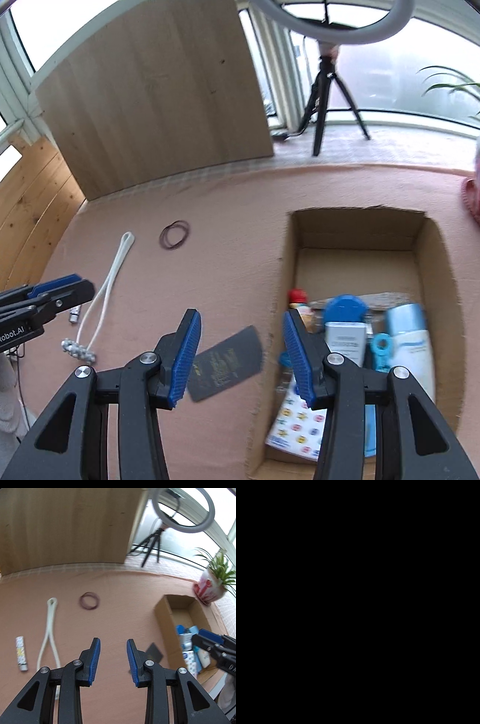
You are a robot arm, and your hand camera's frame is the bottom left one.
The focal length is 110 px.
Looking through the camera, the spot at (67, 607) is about 11 inches away.
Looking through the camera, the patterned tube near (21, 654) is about 7 inches away.
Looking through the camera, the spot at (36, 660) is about 7 inches away.
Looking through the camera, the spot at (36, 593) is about 10 inches away.
